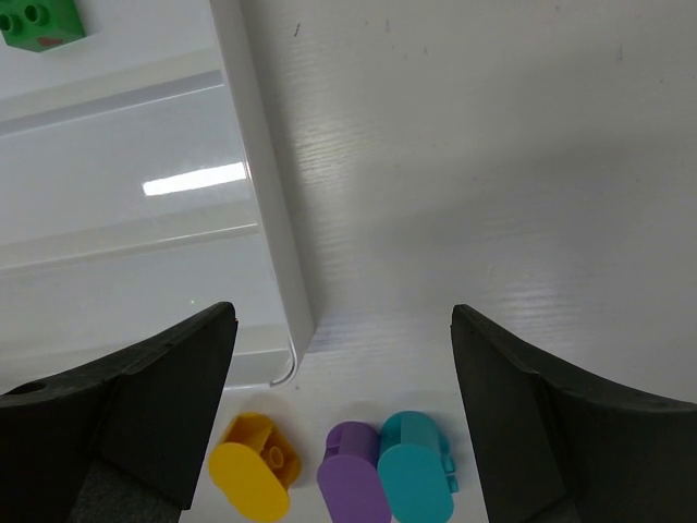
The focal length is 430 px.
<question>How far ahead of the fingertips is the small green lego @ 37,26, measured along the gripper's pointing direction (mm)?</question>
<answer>Around 142 millimetres to go.</answer>
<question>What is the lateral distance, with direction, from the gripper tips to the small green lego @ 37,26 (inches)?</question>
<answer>Probably 6.1 inches left.</answer>
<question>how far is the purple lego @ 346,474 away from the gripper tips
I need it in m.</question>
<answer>0.151 metres from the fingertips.</answer>
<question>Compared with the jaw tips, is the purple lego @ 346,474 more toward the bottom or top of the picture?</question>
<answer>The purple lego @ 346,474 is nearer the bottom of the picture than the jaw tips.</answer>
